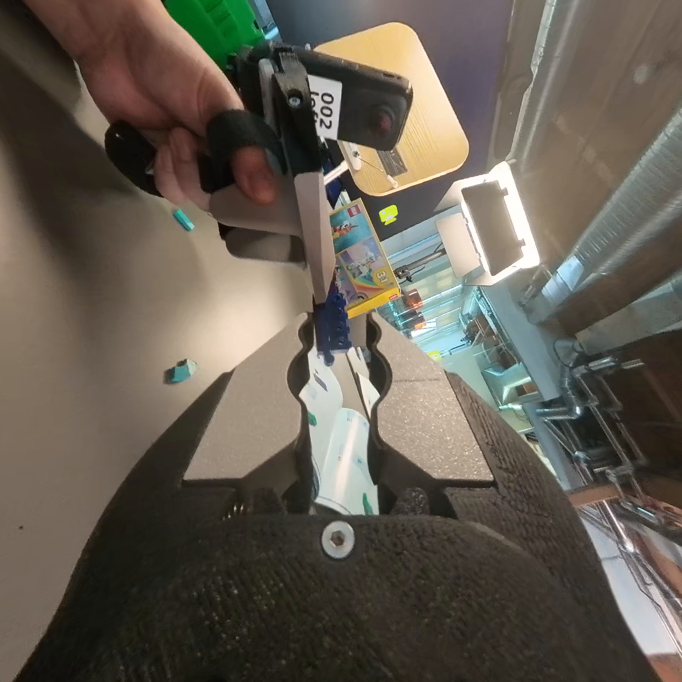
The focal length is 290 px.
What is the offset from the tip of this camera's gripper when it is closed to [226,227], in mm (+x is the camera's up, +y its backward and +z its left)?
(59, -28, 72)

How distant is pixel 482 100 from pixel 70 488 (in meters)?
2.205

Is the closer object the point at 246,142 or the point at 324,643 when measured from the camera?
the point at 324,643

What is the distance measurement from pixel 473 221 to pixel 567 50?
2994 millimetres

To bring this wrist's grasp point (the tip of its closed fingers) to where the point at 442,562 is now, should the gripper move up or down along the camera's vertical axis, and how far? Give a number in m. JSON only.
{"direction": "down", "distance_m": 0.050}

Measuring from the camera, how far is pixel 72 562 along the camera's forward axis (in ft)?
0.307

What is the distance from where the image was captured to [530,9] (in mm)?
1205

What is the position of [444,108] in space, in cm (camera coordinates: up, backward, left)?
(46.1, -56.7, -20.5)

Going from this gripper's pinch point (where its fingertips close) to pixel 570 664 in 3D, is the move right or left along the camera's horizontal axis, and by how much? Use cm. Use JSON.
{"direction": "right", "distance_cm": 3.1}

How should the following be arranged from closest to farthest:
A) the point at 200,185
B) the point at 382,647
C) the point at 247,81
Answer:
the point at 382,647
the point at 200,185
the point at 247,81

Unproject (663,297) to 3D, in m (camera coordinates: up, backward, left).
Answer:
(0.346, -2.274, -2.562)

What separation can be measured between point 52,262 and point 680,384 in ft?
15.505

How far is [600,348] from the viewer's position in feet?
10.861

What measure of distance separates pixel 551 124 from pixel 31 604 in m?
4.390

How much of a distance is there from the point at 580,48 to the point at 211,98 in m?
3.859

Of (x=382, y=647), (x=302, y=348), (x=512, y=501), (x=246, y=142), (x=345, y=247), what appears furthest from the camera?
(x=345, y=247)

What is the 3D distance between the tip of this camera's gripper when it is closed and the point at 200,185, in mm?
112

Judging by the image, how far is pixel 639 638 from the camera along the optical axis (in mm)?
4661

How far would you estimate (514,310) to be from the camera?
4.798m

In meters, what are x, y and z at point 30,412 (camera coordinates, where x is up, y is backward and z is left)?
(-0.025, -0.099, 0.107)

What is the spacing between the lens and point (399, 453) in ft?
0.226

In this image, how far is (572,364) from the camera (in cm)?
410.0

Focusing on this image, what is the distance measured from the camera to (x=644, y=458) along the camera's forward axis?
146.58 inches

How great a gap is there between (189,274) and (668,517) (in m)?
5.389

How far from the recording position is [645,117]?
2.256 metres
